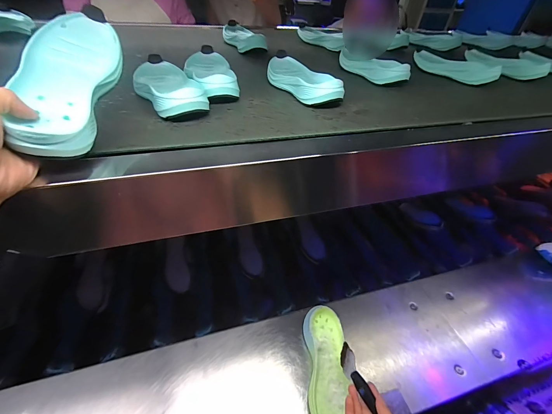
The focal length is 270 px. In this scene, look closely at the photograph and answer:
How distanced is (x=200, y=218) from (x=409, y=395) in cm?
59.6

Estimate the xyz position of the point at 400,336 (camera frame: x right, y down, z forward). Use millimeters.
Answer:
(276, 287, 605)

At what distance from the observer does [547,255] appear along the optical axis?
29.60 inches

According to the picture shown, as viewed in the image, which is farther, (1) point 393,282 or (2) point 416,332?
(1) point 393,282

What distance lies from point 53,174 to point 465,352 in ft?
2.574

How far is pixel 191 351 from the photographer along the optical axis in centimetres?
55.2

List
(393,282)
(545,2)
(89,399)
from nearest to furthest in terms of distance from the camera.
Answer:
(89,399) → (393,282) → (545,2)

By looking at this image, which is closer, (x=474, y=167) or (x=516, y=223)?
(x=474, y=167)

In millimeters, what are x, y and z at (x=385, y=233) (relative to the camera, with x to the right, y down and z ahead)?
(364, 90, 908)

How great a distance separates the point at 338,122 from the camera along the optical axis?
402 millimetres

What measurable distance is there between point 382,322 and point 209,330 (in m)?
0.398

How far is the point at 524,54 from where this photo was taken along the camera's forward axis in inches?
30.48

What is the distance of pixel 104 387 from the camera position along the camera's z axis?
0.494 metres

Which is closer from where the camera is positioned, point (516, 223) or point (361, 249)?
point (361, 249)

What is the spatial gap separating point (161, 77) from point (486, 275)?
0.935 m

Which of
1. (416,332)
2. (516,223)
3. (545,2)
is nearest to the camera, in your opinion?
(416,332)

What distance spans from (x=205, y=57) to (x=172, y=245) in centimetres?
45.8

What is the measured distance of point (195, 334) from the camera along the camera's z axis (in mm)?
621

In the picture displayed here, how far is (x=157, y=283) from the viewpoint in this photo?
0.675 m

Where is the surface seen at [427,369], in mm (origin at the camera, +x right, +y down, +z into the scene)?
(309, 331, 555)

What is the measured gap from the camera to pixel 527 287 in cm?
75.1

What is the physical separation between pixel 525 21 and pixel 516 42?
529 mm

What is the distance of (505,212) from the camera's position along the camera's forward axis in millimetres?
1005
